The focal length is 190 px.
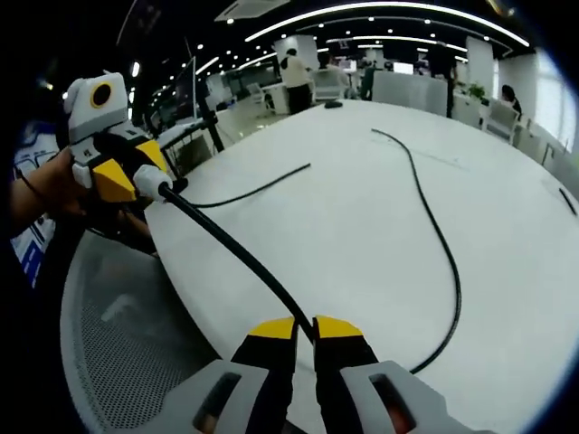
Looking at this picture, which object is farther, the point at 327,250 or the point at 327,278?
the point at 327,250

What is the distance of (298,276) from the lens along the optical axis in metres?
0.23

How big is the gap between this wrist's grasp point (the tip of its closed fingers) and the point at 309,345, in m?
0.08

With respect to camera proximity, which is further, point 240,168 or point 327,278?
point 240,168

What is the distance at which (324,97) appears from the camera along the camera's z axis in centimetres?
254.5

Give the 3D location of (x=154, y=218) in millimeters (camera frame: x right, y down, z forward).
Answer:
(-392, -19, 416)

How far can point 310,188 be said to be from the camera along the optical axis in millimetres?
361

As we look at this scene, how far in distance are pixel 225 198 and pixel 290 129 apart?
0.42 meters

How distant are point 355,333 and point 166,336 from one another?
0.826ft

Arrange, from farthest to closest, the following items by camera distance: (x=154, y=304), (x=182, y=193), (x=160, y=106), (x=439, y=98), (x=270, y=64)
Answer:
(x=270, y=64) → (x=160, y=106) → (x=439, y=98) → (x=182, y=193) → (x=154, y=304)

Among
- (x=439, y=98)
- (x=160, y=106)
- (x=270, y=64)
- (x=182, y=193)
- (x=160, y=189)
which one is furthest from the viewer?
(x=270, y=64)

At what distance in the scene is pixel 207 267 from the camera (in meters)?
0.27

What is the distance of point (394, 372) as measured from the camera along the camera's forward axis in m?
0.04

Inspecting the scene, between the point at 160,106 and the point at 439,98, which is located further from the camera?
the point at 160,106

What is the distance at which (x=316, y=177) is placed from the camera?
385 mm

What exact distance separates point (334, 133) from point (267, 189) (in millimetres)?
334

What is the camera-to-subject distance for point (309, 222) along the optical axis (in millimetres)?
297

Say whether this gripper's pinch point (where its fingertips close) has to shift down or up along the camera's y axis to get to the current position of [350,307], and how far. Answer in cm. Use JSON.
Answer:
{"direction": "down", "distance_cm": 3.0}

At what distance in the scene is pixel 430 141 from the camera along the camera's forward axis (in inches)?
17.76

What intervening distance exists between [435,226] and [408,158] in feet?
0.75

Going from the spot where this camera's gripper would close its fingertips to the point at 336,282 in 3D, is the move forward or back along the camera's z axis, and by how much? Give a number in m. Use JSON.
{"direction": "forward", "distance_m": 0.093}

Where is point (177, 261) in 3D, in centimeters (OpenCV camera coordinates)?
(-21.4, 6.5, 28.9)

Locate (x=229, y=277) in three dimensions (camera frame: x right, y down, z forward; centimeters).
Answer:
(-9.6, 7.3, 25.0)

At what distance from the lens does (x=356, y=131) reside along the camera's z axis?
1.805ft

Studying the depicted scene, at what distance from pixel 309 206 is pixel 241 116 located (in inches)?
208.52

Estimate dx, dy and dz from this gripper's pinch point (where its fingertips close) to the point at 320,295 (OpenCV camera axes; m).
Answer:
(0.022, 0.019, 0.085)

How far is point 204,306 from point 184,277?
75 mm
